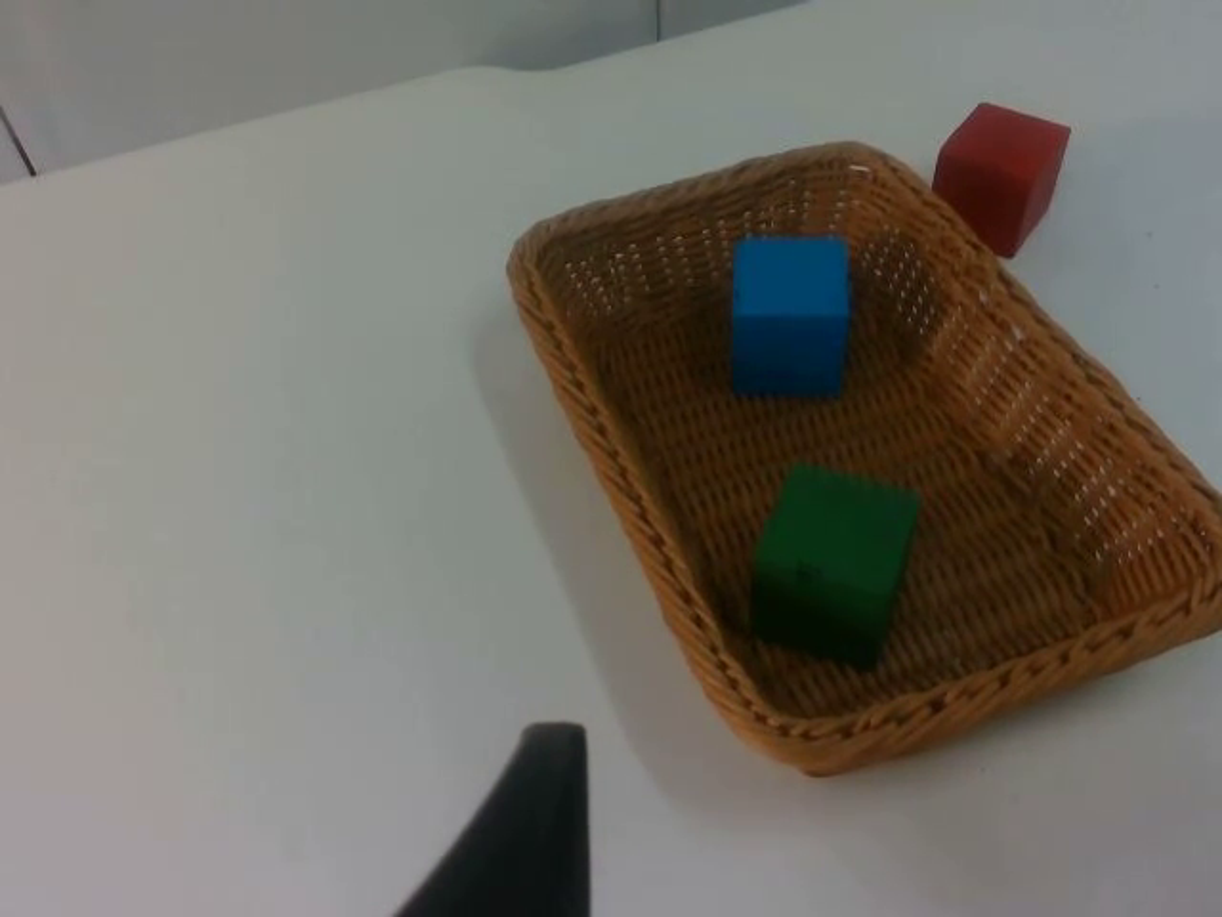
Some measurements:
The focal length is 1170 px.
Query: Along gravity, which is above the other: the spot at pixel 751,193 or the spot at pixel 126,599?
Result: The spot at pixel 751,193.
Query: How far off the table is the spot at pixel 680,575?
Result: 6.3 cm.
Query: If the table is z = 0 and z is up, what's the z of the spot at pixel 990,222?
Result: 1.9 cm.
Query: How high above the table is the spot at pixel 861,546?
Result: 6.3 cm.
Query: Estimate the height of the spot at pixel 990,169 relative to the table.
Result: 4.8 cm.
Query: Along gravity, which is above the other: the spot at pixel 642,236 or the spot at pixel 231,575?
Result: The spot at pixel 642,236.
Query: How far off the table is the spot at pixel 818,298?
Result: 6.2 cm.
